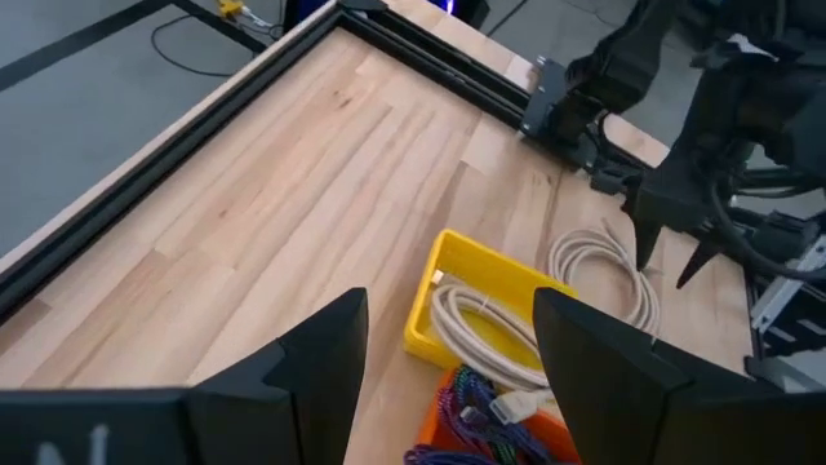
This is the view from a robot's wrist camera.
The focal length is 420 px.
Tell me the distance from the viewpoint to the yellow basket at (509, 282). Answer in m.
0.421
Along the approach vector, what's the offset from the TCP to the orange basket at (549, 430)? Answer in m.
0.171
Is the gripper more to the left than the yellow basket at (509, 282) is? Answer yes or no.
yes
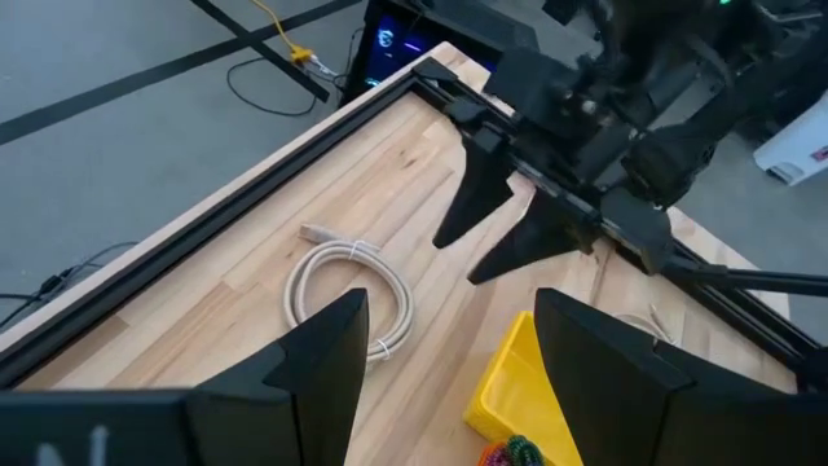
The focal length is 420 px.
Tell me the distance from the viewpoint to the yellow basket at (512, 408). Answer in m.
0.418
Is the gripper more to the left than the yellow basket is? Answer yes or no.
yes
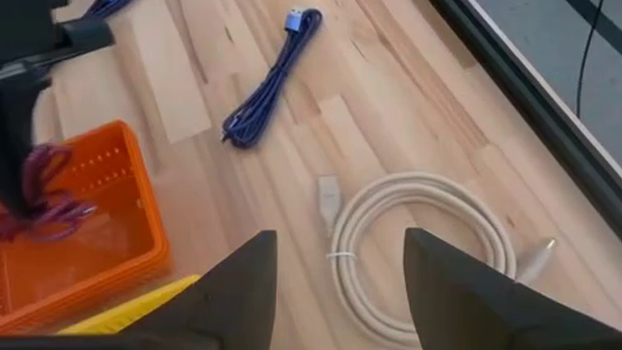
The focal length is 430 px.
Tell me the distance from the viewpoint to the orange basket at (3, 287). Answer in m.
0.323
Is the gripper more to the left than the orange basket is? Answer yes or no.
no
